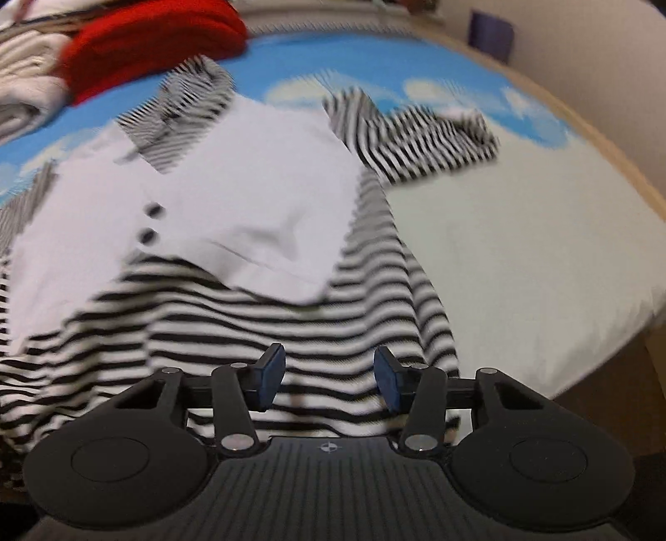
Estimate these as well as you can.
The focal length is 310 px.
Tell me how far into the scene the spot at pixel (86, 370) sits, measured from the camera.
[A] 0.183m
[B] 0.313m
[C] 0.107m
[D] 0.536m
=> [A]
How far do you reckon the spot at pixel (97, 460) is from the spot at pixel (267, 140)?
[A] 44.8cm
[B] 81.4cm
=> [A]
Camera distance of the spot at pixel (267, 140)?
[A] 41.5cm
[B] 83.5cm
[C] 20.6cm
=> [A]
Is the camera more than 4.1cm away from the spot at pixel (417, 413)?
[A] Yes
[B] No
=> [A]
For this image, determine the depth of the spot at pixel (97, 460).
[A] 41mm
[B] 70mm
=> [A]
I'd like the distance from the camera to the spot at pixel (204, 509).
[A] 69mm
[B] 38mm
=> [B]
